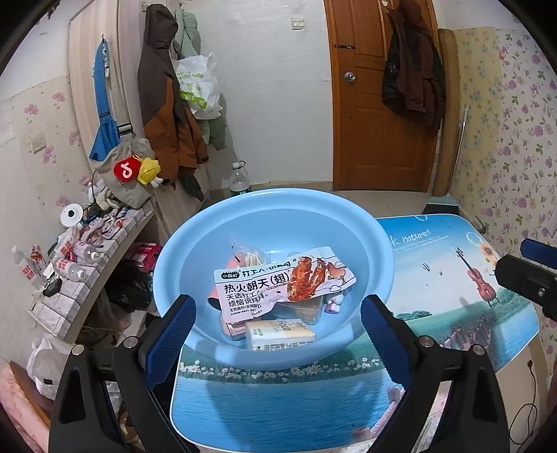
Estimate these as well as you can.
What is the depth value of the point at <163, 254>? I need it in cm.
Roughly 22.5 centimetres from the viewpoint.
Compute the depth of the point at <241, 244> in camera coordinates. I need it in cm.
32.5 centimetres from the camera.
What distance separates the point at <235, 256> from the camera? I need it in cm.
27.9 centimetres.
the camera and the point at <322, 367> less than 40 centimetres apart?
Yes.
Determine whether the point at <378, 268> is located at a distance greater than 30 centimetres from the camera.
No.
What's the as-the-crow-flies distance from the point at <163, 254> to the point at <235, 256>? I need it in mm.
Somewhere around 95 millimetres.
